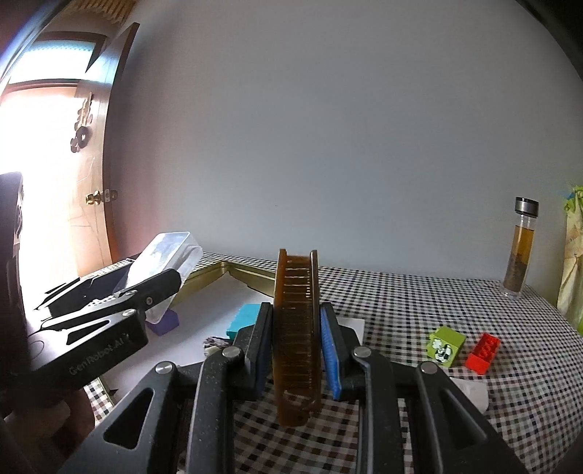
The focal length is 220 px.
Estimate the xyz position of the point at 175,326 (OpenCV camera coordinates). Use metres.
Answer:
(-0.164, 0.105, 0.267)

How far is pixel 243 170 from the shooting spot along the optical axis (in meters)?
0.555

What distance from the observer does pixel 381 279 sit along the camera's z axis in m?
0.449

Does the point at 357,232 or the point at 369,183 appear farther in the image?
the point at 357,232

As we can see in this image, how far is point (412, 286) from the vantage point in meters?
0.410

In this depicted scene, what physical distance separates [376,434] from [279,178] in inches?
21.30

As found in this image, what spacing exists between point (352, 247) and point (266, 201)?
0.240 meters

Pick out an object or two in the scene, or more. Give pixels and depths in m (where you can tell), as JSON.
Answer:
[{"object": "red brick", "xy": [483, 351]}, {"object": "gold-rimmed tray", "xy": [232, 267], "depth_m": 0.396}, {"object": "teal block", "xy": [242, 318], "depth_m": 0.250}, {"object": "checkered tablecloth", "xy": [418, 303], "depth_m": 0.342}, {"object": "clear plastic box", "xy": [166, 256]}, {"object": "brown comb", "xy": [297, 340], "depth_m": 0.102}]

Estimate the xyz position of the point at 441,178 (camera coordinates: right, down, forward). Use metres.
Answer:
(0.325, -0.160, 0.397)

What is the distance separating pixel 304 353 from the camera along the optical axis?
0.098 meters

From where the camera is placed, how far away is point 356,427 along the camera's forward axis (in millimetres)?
142

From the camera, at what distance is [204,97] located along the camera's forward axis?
53.8 centimetres

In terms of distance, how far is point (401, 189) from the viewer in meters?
0.437

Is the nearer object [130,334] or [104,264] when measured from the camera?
[130,334]

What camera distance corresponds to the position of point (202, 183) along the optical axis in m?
0.613

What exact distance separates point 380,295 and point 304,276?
0.305 m

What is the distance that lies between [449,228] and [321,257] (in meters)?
0.318

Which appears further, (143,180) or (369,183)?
(143,180)
